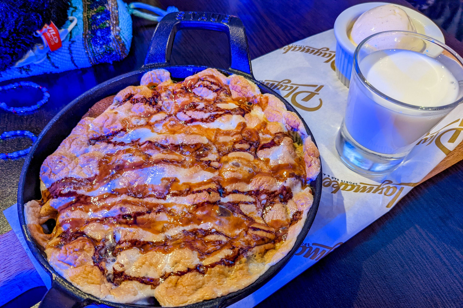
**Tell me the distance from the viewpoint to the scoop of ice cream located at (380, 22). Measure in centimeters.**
29.4 centimeters.

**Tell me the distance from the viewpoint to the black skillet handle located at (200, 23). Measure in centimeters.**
27.8 centimeters.

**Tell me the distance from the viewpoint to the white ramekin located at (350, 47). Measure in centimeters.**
29.6 centimeters.

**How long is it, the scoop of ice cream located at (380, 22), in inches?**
2.0 inches.

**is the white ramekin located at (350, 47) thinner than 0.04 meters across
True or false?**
False.

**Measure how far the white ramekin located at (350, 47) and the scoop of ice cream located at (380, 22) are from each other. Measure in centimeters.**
3.2 centimeters.

